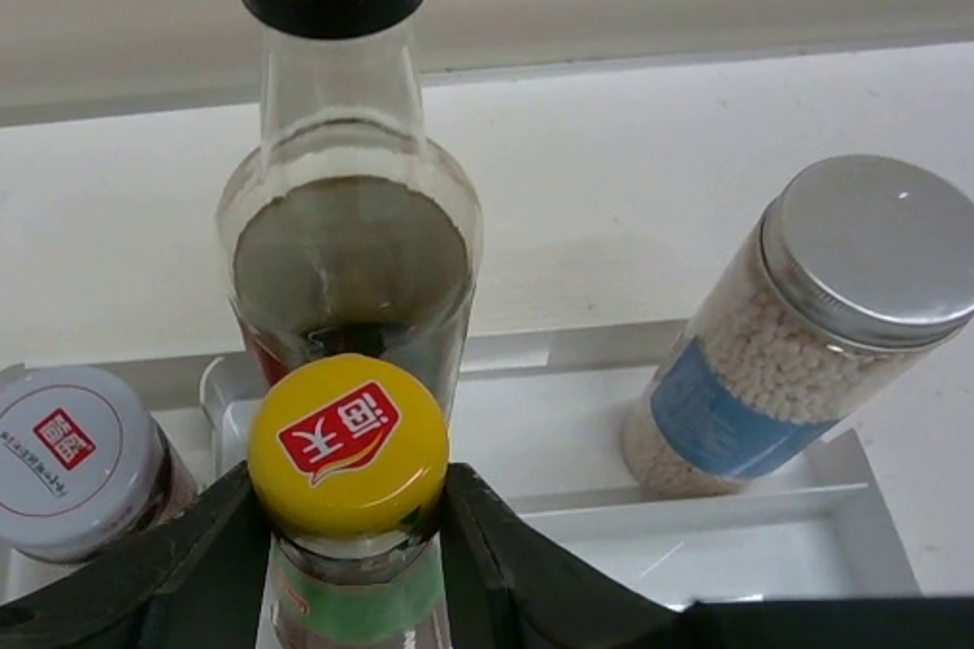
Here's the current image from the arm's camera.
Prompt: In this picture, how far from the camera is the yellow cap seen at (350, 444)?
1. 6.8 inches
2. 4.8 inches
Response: 2

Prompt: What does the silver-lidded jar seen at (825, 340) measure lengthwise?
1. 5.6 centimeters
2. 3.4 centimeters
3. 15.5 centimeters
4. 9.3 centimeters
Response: 3

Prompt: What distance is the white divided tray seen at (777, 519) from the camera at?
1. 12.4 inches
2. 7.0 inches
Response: 1

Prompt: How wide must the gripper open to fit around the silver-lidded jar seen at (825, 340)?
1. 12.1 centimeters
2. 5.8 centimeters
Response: 2

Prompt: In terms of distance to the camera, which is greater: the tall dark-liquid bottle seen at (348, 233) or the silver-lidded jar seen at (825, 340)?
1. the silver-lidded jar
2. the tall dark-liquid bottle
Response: 1

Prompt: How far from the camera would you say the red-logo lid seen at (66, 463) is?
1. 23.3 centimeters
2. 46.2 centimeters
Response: 1

